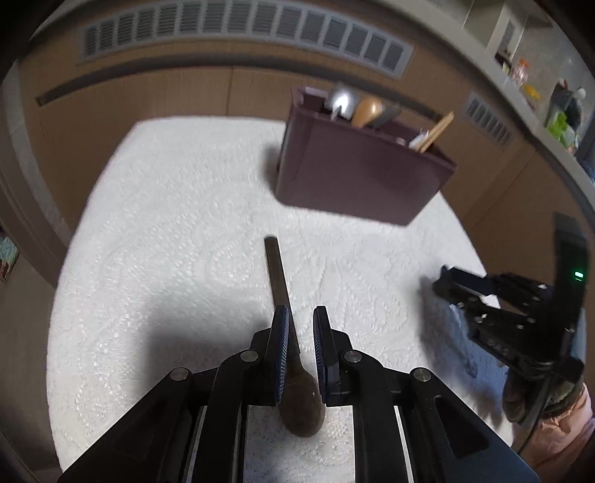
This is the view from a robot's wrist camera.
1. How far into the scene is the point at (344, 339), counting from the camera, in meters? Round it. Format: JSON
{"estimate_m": 0.09}
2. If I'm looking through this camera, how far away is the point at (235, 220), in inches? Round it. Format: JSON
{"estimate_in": 8}
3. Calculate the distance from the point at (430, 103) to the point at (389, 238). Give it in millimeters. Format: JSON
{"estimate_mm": 351}
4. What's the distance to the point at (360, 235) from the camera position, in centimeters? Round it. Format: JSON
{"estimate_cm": 24}
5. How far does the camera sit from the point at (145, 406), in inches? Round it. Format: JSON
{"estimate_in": 2}
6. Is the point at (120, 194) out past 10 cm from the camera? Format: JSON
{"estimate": true}
